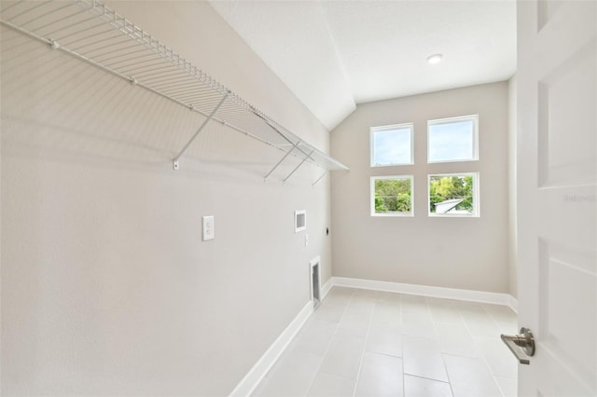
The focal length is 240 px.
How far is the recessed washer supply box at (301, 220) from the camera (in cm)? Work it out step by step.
Opposite edges: (299, 210), (300, 231)
Physical span ≈ 22.9 cm
Span in the image = sqrt((300 - 299)^2 + (231 - 210)^2) = 21 px
Distance = focal length * physical span / span in the image = 240 * 22.9 / 21 = 261.7 cm
